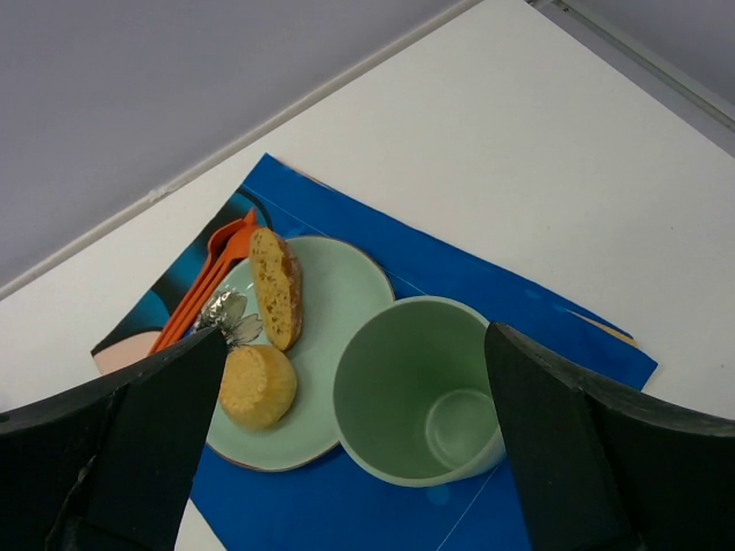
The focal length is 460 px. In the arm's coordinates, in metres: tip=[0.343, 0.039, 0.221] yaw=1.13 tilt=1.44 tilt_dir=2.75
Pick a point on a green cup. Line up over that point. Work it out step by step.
Green cup: at (415, 408)
Going straight down, the gripper lands at: (472, 447)
Offset right in the picture ≈ -0.030 m
Offset up in the picture ≈ 0.023 m
Picture right, in the arm's axes = (cos(yaw), sin(yaw)) = (cos(1.13), sin(1.13)) = (0.427, 0.904)
Picture up, in the arm's axes = (-sin(yaw), cos(yaw)) = (-0.904, 0.427)
Move = offset right × picture right + offset up × picture up = -0.030 × (0.427, 0.904) + 0.023 × (-0.904, 0.427) = (-0.034, -0.017) m
Target = tip + move = (0.343, 0.039) + (-0.034, -0.017) = (0.309, 0.022) m
Length of the move = √((-0.034)² + (-0.017)²) = 0.038 m
Lined up to begin with (within 0.02 m)? 0.038 ≥ 0.02, so no
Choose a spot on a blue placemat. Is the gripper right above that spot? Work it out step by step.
Blue placemat: at (319, 505)
Going straight down, the gripper lands at: (472, 447)
Offset right in the picture ≈ -0.112 m
Offset up in the picture ≈ -0.029 m
Picture right, in the arm's axes = (cos(yaw), sin(yaw)) = (cos(1.13), sin(1.13)) = (0.427, 0.904)
Picture up, in the arm's axes = (-sin(yaw), cos(yaw)) = (-0.904, 0.427)
Move = offset right × picture right + offset up × picture up = -0.112 × (0.427, 0.904) + (-0.029) × (-0.904, 0.427) = (-0.022, -0.114) m
Target = tip + move = (0.343, 0.039) + (-0.022, -0.114) = (0.321, -0.075) m
Length of the move = √((-0.022)² + (-0.114)²) = 0.116 m
Lined up (within 0.02 m)? 0.116 ≥ 0.02, so no
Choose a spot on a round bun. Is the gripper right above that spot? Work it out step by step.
Round bun: at (258, 379)
Going straight down, the gripper lands at: (472, 447)
Offset right in the picture ≈ -0.141 m
Offset up in the picture ≈ 0.052 m
Picture right, in the arm's axes = (cos(yaw), sin(yaw)) = (cos(1.13), sin(1.13)) = (0.427, 0.904)
Picture up, in the arm's axes = (-sin(yaw), cos(yaw)) = (-0.904, 0.427)
Move = offset right × picture right + offset up × picture up = -0.141 × (0.427, 0.904) + 0.052 × (-0.904, 0.427) = (-0.107, -0.105) m
Target = tip + move = (0.343, 0.039) + (-0.107, -0.105) = (0.236, -0.066) m
Length of the move = √((-0.107)² + (-0.105)²) = 0.150 m
Lined up (within 0.02 m)? 0.150 ≥ 0.02, so no
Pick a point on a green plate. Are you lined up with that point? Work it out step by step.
Green plate: at (346, 289)
Going straight down, the gripper lands at: (472, 447)
Offset right in the picture ≈ -0.087 m
Offset up in the picture ≈ 0.133 m
Picture right, in the arm's axes = (cos(yaw), sin(yaw)) = (cos(1.13), sin(1.13)) = (0.427, 0.904)
Picture up, in the arm's axes = (-sin(yaw), cos(yaw)) = (-0.904, 0.427)
Move = offset right × picture right + offset up × picture up = -0.087 × (0.427, 0.904) + 0.133 × (-0.904, 0.427) = (-0.157, -0.022) m
Target = tip + move = (0.343, 0.039) + (-0.157, -0.022) = (0.186, 0.017) m
Length of the move = √((-0.157)² + (-0.022)²) = 0.159 m
Lined up (within 0.02 m)? 0.159 ≥ 0.02, so no
